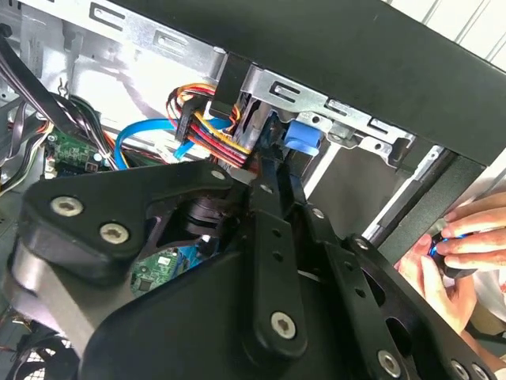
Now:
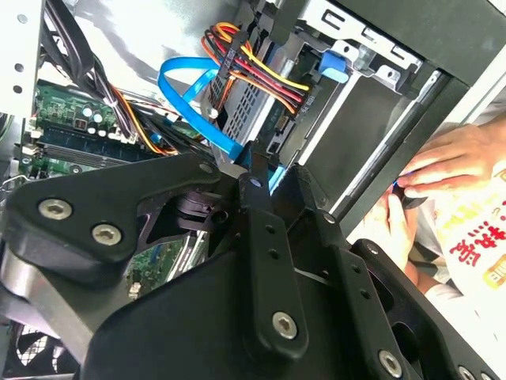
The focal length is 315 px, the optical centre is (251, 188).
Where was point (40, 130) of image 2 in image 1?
[54, 172]
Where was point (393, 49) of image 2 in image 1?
[370, 122]
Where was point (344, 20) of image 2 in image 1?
[299, 92]
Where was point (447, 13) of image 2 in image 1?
[437, 83]
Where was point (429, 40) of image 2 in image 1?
[416, 113]
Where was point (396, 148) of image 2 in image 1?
[390, 232]
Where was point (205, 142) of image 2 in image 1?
hidden
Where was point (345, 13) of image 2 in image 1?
[298, 85]
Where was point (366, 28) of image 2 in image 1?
[329, 99]
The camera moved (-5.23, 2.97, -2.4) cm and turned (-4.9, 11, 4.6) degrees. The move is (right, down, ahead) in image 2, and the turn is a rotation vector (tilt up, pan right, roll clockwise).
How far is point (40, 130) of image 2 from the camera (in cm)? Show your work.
In image 1: (54, 172)
Lens distortion: small
Corrected for the turn = (54, 172) rotated by (4.9, -11, -4.6) degrees = (-47, 161)
Shift in x = -47 - 40 = -87 px
Pixels from centre = -47 - 251 = -298 px
Depth = (focal length * move right - pixels from centre * move ahead) / shift = (315 * (-5.23) - (-298) * (-2.4)) / (-87) = (-1647.45 - 715.2) / (-87) = -2362.65 / (-87) = 27.2 cm
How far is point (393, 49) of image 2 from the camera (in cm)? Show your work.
In image 1: (370, 122)
Lens distortion: small
Corrected for the turn = (370, 122) rotated by (4.9, -11, -4.6) degrees = (300, 91)
Shift in x = 300 - 393 = -93 px
Pixels from centre = 300 - 251 = 49 px
Depth = (focal length * move right - pixels from centre * move ahead) / shift = (315 * (-5.23) - 49 * (-2.4)) / (-93) = (-1647.45 - (-117.6)) / (-93) = -1529.85 / (-93) = 16.4 cm
